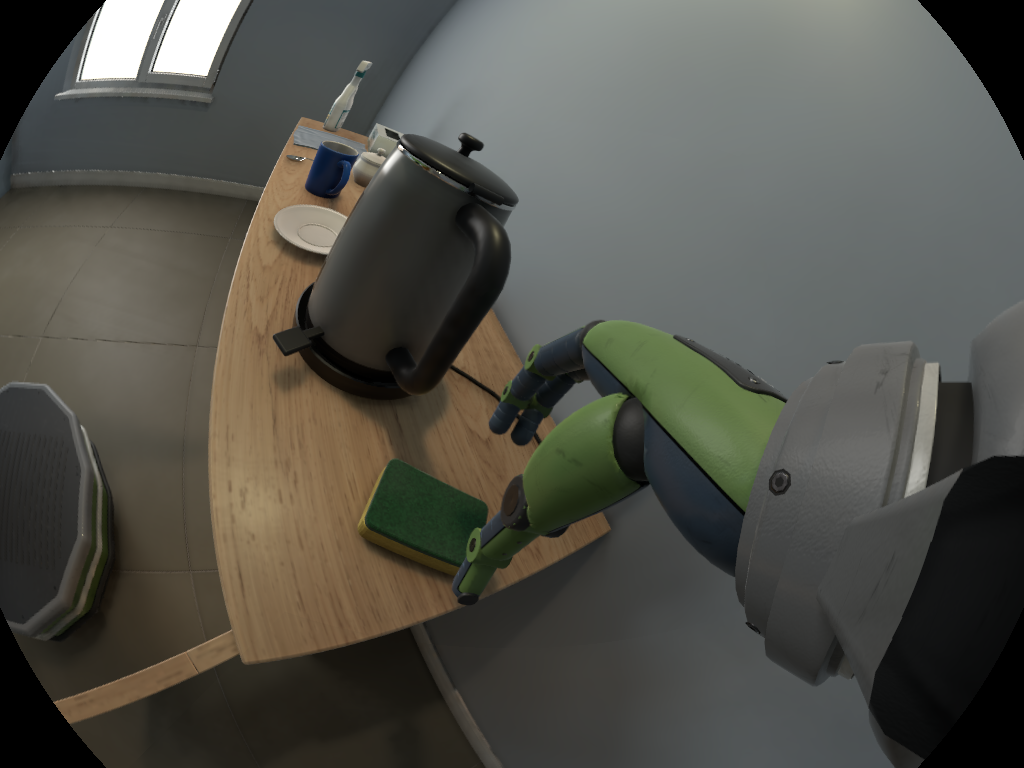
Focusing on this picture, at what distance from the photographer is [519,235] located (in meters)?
0.55

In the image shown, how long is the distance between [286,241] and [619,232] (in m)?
0.46

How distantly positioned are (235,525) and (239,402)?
0.346ft

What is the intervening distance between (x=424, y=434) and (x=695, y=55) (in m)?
0.68

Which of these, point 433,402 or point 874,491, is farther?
point 433,402

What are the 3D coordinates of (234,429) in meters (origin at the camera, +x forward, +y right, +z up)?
(0.203, -0.221, -0.036)

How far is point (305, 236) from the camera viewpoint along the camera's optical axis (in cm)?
38.9

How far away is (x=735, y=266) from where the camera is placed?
30.3 centimetres

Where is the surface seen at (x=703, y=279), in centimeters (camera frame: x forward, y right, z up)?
(33.2, 22.1, 12.0)

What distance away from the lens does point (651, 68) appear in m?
0.35

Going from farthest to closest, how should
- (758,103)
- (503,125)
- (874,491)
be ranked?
(503,125)
(758,103)
(874,491)

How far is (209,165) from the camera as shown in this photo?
1.14m

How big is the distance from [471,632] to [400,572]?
563 mm

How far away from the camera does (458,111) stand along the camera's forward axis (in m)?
0.76

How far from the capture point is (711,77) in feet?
0.92

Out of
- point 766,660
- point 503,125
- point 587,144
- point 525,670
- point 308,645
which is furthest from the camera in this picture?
point 503,125

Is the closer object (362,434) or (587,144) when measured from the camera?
(362,434)

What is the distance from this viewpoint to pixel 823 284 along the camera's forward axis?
230mm

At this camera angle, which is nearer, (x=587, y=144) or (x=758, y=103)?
(x=758, y=103)

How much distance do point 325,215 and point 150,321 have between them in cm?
114.0

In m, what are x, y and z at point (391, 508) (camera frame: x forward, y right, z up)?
(0.223, -0.088, -0.091)

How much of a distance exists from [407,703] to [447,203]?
3.740 feet

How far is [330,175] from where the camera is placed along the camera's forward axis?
0.46 metres
